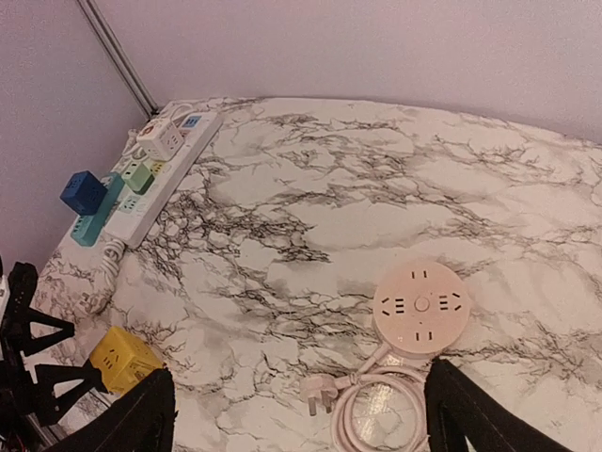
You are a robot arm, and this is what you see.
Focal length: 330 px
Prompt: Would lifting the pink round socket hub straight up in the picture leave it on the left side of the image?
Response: no

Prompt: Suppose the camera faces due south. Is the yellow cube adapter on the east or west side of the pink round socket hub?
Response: east

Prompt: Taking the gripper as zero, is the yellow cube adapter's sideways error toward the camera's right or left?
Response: left

